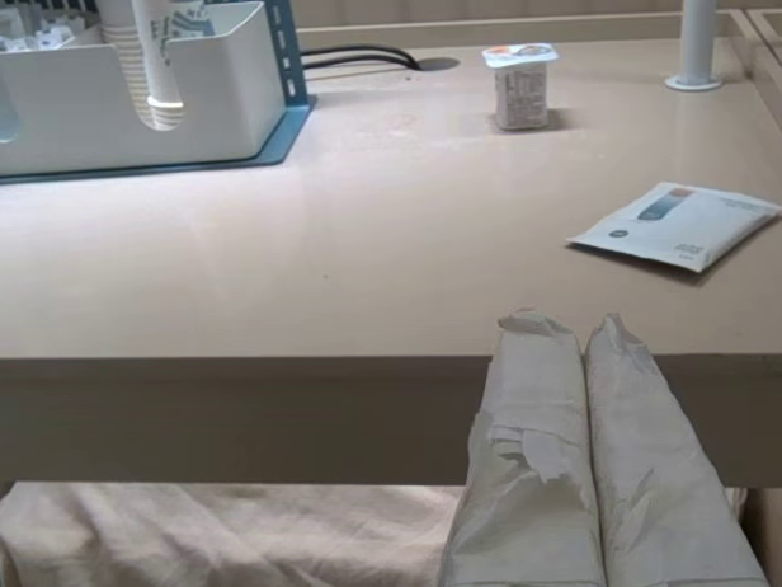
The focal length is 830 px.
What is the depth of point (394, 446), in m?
0.49
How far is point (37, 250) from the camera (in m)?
0.59
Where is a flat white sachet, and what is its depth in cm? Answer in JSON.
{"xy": [677, 225], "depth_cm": 54.7}
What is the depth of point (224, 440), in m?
0.50
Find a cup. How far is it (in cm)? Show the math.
Location: (522, 85)
Edges: (519, 45), (527, 130)
Apparent span = sqrt((527 - 519)**2 + (130 - 45)**2) = 85 px
Real span ~ 7.1 cm
Distance = focal length * real span / apparent span = 830 * 7.1 / 85 = 69.3 cm
